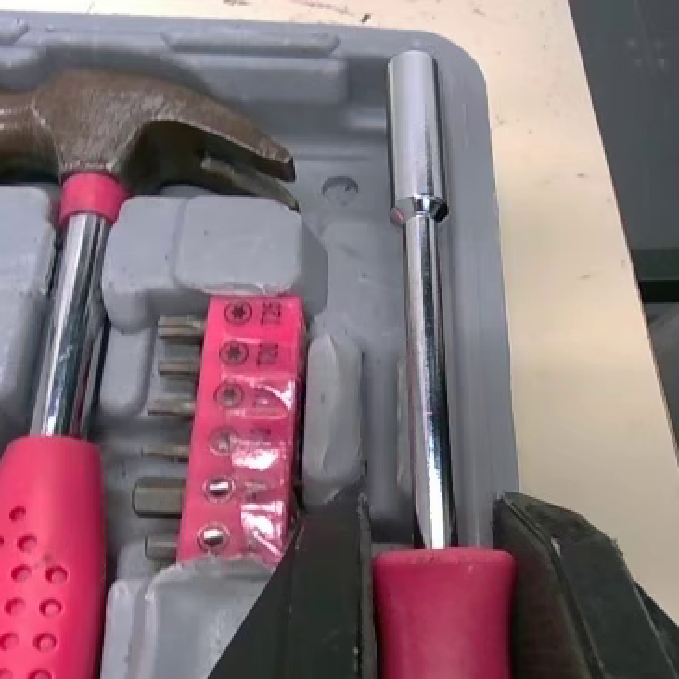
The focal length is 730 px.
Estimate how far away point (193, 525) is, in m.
0.11
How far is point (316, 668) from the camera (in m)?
0.07
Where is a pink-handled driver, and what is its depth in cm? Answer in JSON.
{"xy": [423, 334], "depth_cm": 11.1}
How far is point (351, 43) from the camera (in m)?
0.14
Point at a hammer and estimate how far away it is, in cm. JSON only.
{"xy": [54, 371], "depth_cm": 11.8}
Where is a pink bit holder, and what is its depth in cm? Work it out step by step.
Pixel: (240, 448)
Edge pixels: (193, 425), (297, 433)
Apparent size = √((297 - 193)² + (433 - 425)²) = 104 px
Actual size ≈ 1.6 cm
Distance from the camera = focal length · actual size / apparent size = 730 · 1.6 / 104 = 11.2 cm
